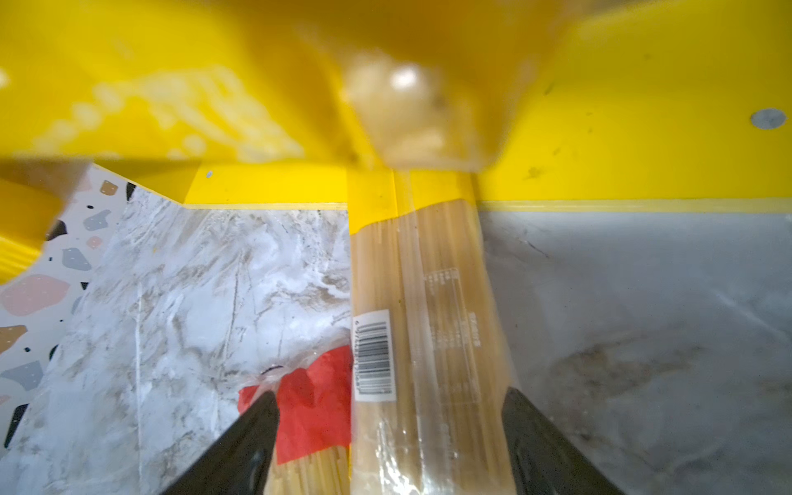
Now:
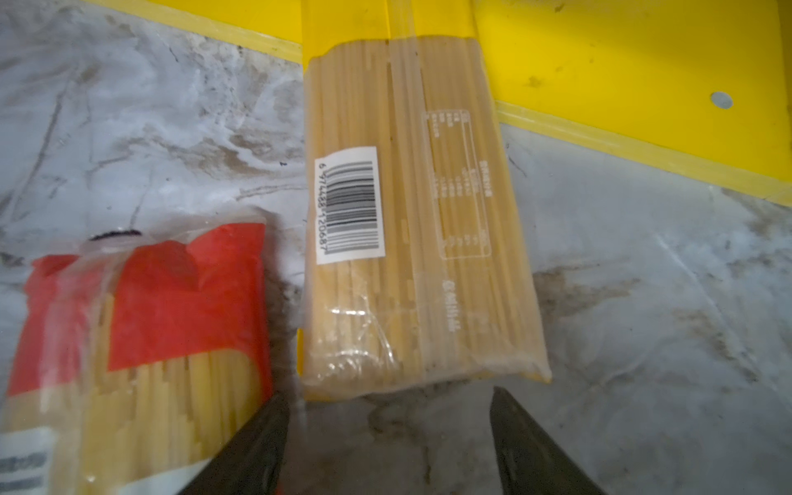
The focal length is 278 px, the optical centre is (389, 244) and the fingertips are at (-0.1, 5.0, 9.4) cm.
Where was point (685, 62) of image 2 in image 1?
[706, 93]
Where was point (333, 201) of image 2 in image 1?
[362, 354]
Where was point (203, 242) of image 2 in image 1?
[315, 367]
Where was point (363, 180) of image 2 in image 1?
[380, 337]
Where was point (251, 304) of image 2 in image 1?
[344, 411]
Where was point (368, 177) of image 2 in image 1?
[383, 335]
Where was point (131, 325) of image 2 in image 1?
[284, 433]
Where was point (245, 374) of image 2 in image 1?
[345, 465]
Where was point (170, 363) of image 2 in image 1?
[305, 459]
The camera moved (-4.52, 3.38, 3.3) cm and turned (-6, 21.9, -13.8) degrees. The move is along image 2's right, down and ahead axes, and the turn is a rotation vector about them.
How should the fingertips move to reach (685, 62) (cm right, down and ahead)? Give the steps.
In image 1: (706, 93)
Lens distortion: small
With the camera's turn undone = (706, 93) rotated by (6, -21.9, 13.8) degrees = (558, 154)
Parallax in x = 558 - 685 = -127 px
Pixels from centre = 558 - 389 = 169 px
Depth = (focal length * move right - pixels from centre * move ahead) / parallax = (278 * (-4.52) - 169 * 3.3) / (-127) = (-1256.56 - 557.7) / (-127) = -1814.26 / (-127) = 14.3 cm
Right of the camera: about 15.3 cm
Down from the camera: about -8.8 cm
Offset = (right, down, depth) - fingertips = (15.3, -8.8, 14.3) - (-0.1, 5.0, 9.4) = (15.4, -13.8, 4.9) cm
Between the fingers? no
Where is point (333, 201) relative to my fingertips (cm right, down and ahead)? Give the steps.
In image 1: (362, 354)
Lens distortion: small, but non-square pixels can throw off triangulation
Depth by eye: about 9.5 cm
Right of the camera = (x - centre x) * depth / focal length = (333 - 389) * 9.5 / 278 = -1.9 cm
Down from the camera = (y - centre y) * depth / focal length = (201 - 244) * 9.5 / 278 = -1.5 cm
Offset = (right, down, depth) - fingertips = (-1.9, -1.5, 9.5) - (-0.1, 5.0, 9.4) = (-1.8, -6.5, 0.1) cm
Between the fingers? no
